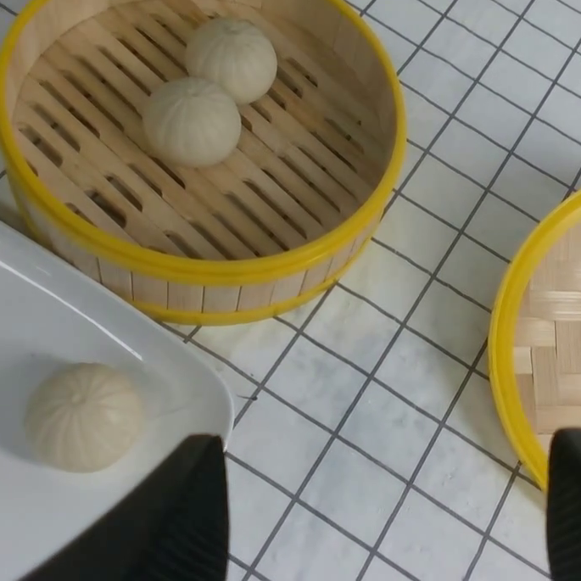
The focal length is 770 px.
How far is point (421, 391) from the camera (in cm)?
43.4
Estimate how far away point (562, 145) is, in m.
0.535
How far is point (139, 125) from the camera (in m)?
0.446
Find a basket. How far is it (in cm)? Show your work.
Pixel: (219, 243)
Edges: (0, 147), (404, 147)
Size in the image = 404 - 0 = 404 px
True size: about 20.8 cm
Depth = focal length * true size / size in the image = 770 * 20.8 / 404 = 39.6 cm
